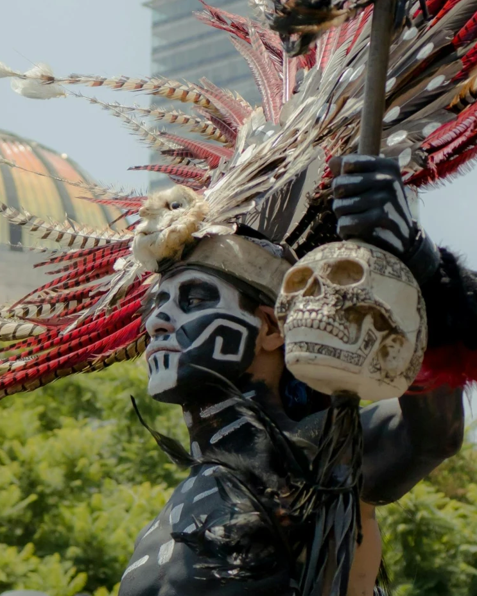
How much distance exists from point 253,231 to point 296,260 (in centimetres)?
15

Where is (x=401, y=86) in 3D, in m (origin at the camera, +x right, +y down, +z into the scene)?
(0.43, -0.56, 5.31)

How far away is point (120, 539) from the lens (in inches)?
747

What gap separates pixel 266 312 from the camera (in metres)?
5.38

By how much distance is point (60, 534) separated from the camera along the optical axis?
63.4ft

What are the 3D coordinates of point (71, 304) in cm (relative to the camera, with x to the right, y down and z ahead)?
(-52, 2, 617)

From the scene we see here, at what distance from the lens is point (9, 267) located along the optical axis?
168 ft

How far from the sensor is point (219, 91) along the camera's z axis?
637 centimetres

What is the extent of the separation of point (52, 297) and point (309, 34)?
140 centimetres

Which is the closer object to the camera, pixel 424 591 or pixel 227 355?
pixel 227 355

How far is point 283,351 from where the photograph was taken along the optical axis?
17.4 ft

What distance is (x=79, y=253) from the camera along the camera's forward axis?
6.23 m

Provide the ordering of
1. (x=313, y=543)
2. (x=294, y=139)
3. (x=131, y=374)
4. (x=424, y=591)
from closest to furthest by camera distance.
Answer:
(x=313, y=543) < (x=294, y=139) < (x=424, y=591) < (x=131, y=374)

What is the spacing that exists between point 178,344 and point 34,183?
4795cm

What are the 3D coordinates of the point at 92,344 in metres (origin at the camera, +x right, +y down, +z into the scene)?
(-0.43, 0.14, 5.87)

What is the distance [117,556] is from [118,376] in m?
6.46

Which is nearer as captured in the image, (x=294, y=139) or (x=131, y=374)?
(x=294, y=139)

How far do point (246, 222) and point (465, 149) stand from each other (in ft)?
2.17

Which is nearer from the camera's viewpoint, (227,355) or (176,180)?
(227,355)

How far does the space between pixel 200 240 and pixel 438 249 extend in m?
0.83

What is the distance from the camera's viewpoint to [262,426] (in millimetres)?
5175

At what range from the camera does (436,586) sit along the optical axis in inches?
714

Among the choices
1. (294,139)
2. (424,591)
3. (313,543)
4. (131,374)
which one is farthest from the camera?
(131,374)
